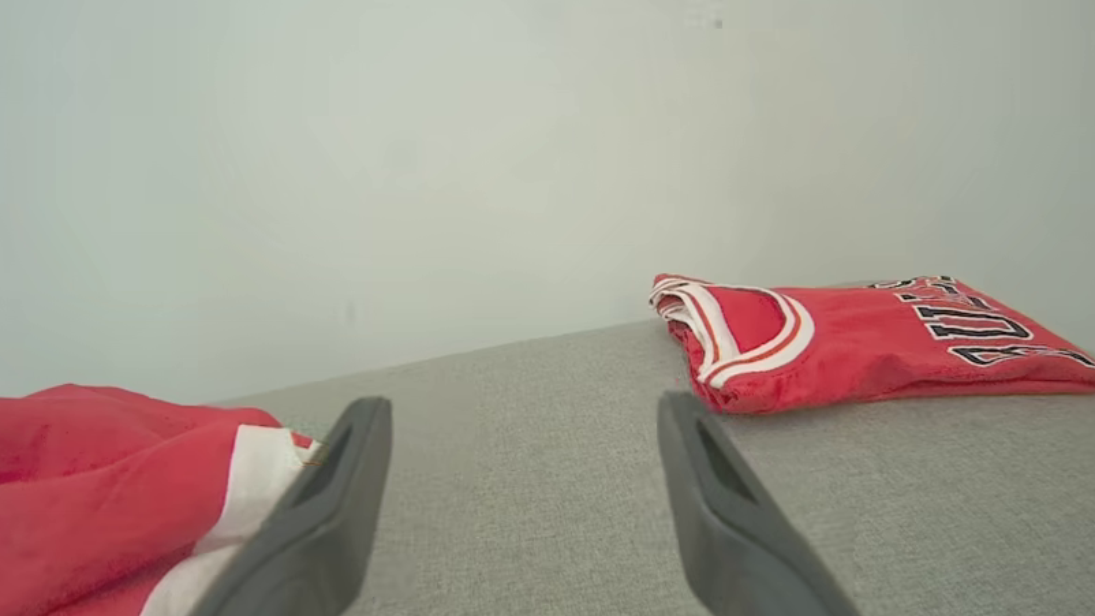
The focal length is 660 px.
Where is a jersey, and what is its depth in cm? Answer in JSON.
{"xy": [875, 338], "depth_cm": 35.2}
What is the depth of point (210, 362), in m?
0.659
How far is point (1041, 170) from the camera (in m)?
0.654
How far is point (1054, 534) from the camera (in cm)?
24.9
